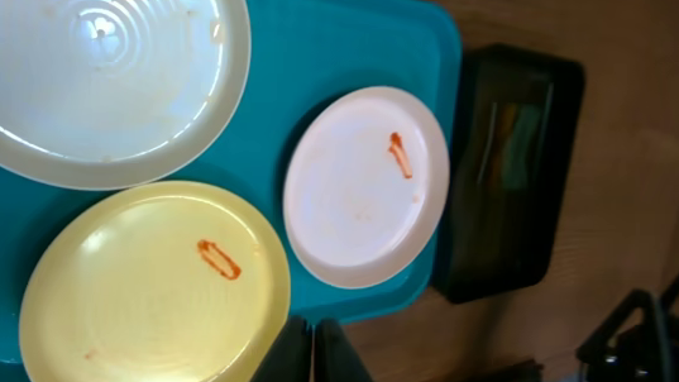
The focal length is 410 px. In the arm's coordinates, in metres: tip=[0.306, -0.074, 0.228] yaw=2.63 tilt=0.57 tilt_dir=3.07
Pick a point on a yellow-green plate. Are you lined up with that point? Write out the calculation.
Yellow-green plate: pixel (153, 296)
Where the gripper would land: (150, 177)
Offset right in the picture ~ -0.004 m
Offset up in the picture ~ -0.091 m
Picture right, in the arm's axes = (cos(yaw), sin(yaw)) = (cos(2.63), sin(2.63)) = (-0.872, 0.490)
Picture up, in the arm's axes = (-sin(yaw), cos(yaw)) = (-0.490, -0.872)
Move = offset right * picture right + offset up * picture up = -0.004 * (-0.872, 0.490) + (-0.091) * (-0.490, -0.872) = (0.048, 0.077) m
Target = tip + move = (0.306, -0.074) + (0.048, 0.077) = (0.354, 0.003) m
Length of the move = sqrt(0.048**2 + 0.077**2) = 0.091 m
Lined up (within 0.02 m)? 0.091 >= 0.02, so no
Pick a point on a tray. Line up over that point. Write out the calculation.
Tray: pixel (336, 37)
Where the gripper would land: (150, 177)
Offset right in the picture ~ 0.159 m
Offset up in the picture ~ 0.104 m
Picture right, in the arm's axes = (cos(yaw), sin(yaw)) = (cos(2.63), sin(2.63)) = (-0.872, 0.490)
Picture up, in the arm's axes = (-sin(yaw), cos(yaw)) = (-0.490, -0.872)
Move = offset right * picture right + offset up * picture up = 0.159 * (-0.872, 0.490) + 0.104 * (-0.490, -0.872) = (-0.190, -0.013) m
Target = tip + move = (0.306, -0.074) + (-0.190, -0.013) = (0.116, -0.087) m
Length of the move = sqrt((-0.190)**2 + (-0.013)**2) = 0.190 m
Lined up before the move (within 0.02 m)? 0.190 >= 0.02, so no
